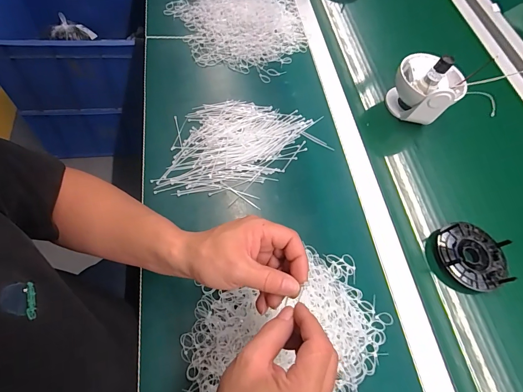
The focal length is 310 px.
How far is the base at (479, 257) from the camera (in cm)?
46.8
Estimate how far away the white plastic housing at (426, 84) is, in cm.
58.3
